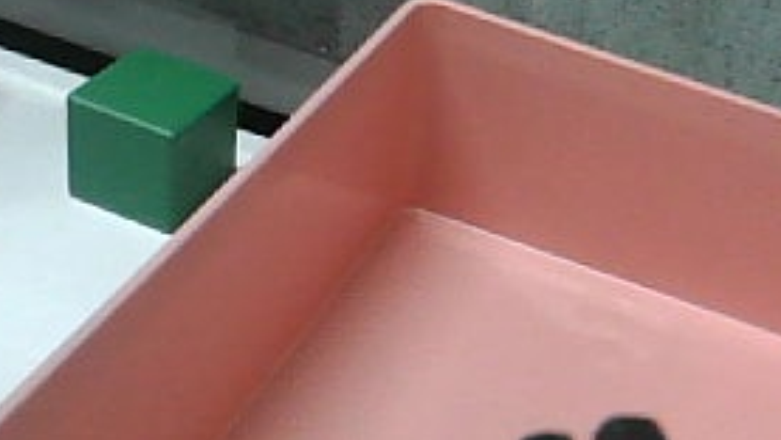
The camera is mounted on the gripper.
What's the green cube at (153, 122)'s width in millimeters?
Answer:
65
Give the depth of the green cube at (153, 122) relative to the camera. Report lengths in millimeters.
Answer:
545
